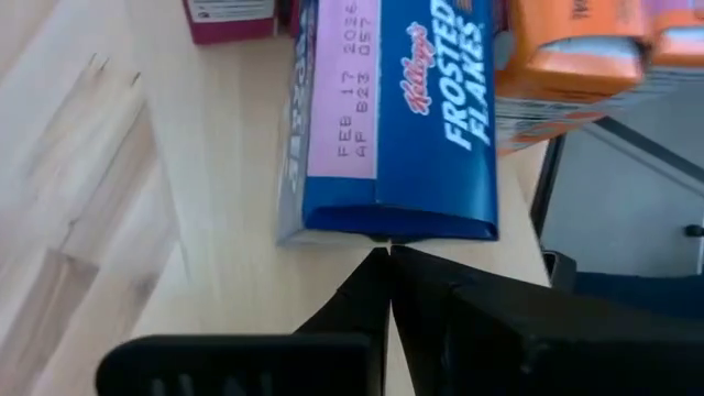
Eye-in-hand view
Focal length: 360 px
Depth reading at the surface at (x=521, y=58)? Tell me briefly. Approximately 8.2 cm.
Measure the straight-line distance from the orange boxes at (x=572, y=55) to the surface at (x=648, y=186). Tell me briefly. About 176.7 cm apart.
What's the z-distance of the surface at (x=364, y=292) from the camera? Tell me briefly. It's about 7.2 cm away.
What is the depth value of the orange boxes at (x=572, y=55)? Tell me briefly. 8.3 cm, roughly.
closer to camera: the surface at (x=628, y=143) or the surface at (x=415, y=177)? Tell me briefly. It's the surface at (x=415, y=177).
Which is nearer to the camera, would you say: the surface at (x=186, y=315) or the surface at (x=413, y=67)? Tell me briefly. It's the surface at (x=413, y=67).
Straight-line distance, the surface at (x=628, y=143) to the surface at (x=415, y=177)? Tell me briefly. About 177.1 cm apart.
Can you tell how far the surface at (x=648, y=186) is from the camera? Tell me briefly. Around 143.2 cm.
